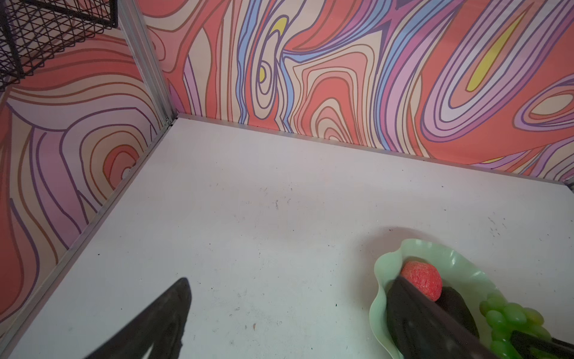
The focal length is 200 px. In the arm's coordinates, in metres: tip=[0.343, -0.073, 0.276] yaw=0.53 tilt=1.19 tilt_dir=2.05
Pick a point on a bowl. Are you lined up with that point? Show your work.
Bowl: at (379, 280)
Going straight down, the gripper lands at: (262, 341)
Gap right in the image ≈ 0.165 m
Gap up in the image ≈ 0.063 m
Image right, in the arm's axes = (cos(yaw), sin(yaw)) = (cos(0.53), sin(0.53)) = (0.863, 0.506)
Image up, in the arm's axes = (-sin(yaw), cos(yaw)) = (-0.506, 0.863)
Move = gap right × image right + gap up × image up = 0.165 × (0.863, 0.506) + 0.063 × (-0.506, 0.863) = (0.111, 0.138) m
Goal = tip + move = (0.343, -0.073) + (0.111, 0.138) = (0.454, 0.065) m
Length of the move = √(0.111² + 0.138²) = 0.177 m
Lined up (within 0.02 m)? 0.177 ≥ 0.02, so no
